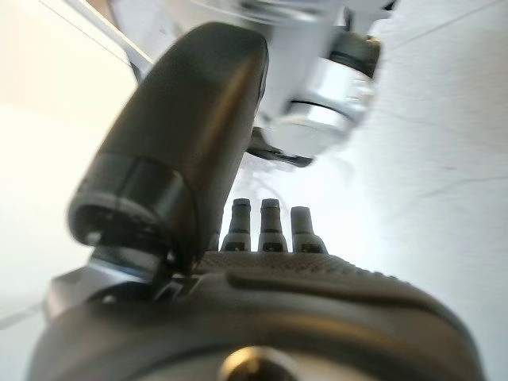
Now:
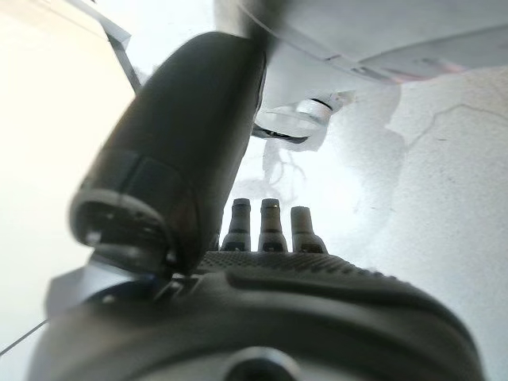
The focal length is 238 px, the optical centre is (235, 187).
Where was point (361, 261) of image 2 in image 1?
hidden
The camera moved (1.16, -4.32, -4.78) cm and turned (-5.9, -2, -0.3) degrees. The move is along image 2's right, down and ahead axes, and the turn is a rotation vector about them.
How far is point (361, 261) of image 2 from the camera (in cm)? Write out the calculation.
Same point in image 1: hidden, so can't triangulate
Depth ~ 69.9 cm
